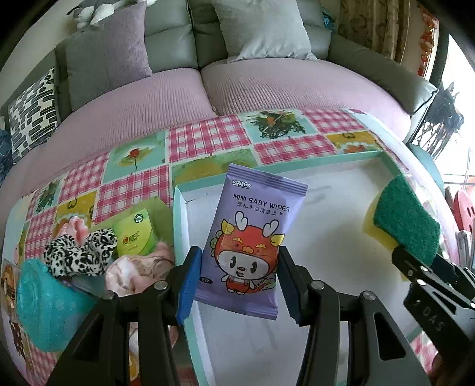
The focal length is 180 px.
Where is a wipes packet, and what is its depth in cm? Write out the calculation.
Location: (259, 204)
Edges: (210, 232), (278, 248)
Size in pixels = sqrt((278 - 210)^2 + (248 - 232)^2) = 70 px
Real size ≈ 4.7 cm
Distance = focal length * real size / size in pixels = 180 * 4.7 / 70 = 12.1 cm
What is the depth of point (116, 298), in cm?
6.3
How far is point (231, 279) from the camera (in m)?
0.110
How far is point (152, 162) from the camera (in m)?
0.244
